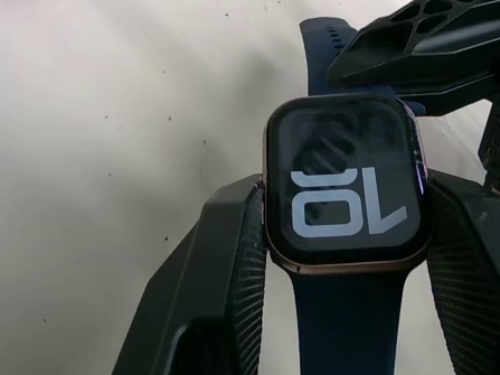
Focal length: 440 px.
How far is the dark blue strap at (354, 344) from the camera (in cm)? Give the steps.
True size ≈ 2.1 cm
Edges: (299, 344), (395, 344)
Size in the image = 395 − 299 = 96 px
Depth = focal length × true size ÷ size in the image = 440 × 2.1 ÷ 96 = 9.6 cm
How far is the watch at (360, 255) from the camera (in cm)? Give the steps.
True size ≈ 3.0 cm
Edges: (271, 255), (424, 255)
Size in the image = 424 − 271 = 153 px
Depth = focal length × true size ÷ size in the image = 440 × 3.0 ÷ 153 = 8.6 cm
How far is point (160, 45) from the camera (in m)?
0.184
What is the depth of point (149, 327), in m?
0.060
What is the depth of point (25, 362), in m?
0.112
